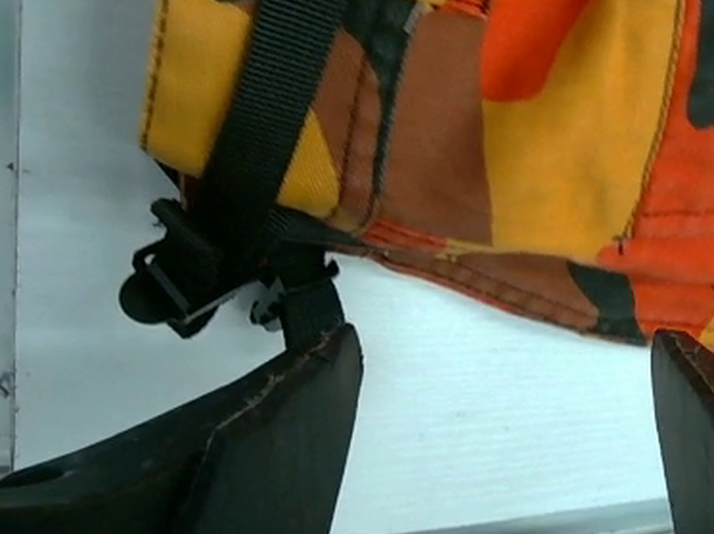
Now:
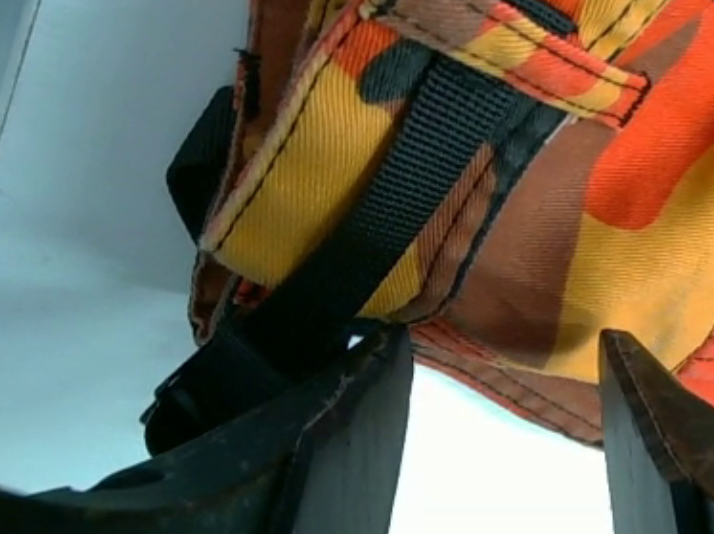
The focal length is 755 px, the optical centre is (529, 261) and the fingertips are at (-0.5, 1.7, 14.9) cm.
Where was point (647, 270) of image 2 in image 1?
[553, 130]
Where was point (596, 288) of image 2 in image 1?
[512, 158]
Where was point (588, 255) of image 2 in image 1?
[496, 132]
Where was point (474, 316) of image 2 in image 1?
[408, 208]
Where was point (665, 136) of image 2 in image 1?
[534, 13]
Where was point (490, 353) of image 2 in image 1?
[439, 237]
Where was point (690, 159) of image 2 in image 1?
[564, 27]
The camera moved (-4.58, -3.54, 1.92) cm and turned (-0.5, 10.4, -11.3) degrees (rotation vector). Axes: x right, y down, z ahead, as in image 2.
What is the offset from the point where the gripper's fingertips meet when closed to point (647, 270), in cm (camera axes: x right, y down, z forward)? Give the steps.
Same point in image 1: (553, 130)
Lens distortion: small
With the camera's turn undone = (553, 130) rotated by (0.5, -10.4, 11.3) degrees = (442, 116)
Shift in x = 442 − 647 = -205 px
Pixels from centre = 442 − 529 = -87 px
Depth = (focal length × move right − pixels from centre × move ahead) ÷ shift = (755 × (-4.58) − (-87) × 1.92) ÷ (-205) = (-3457.9 − (-167.04)) ÷ (-205) = -3290.86 ÷ (-205) = 16.1 cm
Right of the camera = (x − centre x) × depth ÷ focal length = (647 − 529) × 16.1 ÷ 755 = 2.5 cm
Down from the camera = (y − centre y) × depth ÷ focal length = (270 − 261) × 16.1 ÷ 755 = 0.2 cm
Offset = (right, down, depth) − fingertips = (2.5, 0.2, 16.1) − (-0.5, 1.7, 14.9) = (3.0, -1.5, 1.2) cm
Between the fingers? no
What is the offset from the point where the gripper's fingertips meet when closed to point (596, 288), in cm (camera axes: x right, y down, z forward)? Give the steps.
Same point in image 1: (512, 158)
Lens distortion: small
With the camera's turn undone = (512, 158) rotated by (0.5, -10.4, 11.3) degrees = (395, 134)
Shift in x = 395 − 596 = -201 px
Pixels from centre = 395 − 529 = -134 px
Depth = (focal length × move right − pixels from centre × move ahead) ÷ shift = (755 × (-4.58) − (-134) × 1.92) ÷ (-201) = (-3457.9 − (-257.28)) ÷ (-201) = -3200.62 ÷ (-201) = 15.9 cm
Right of the camera = (x − centre x) × depth ÷ focal length = (596 − 529) × 15.9 ÷ 755 = 1.4 cm
Down from the camera = (y − centre y) × depth ÷ focal length = (288 − 261) × 15.9 ÷ 755 = 0.6 cm
Offset = (right, down, depth) − fingertips = (1.4, 0.6, 15.9) − (-0.5, 1.7, 14.9) = (1.9, -1.1, 1.0) cm
Between the fingers? maybe
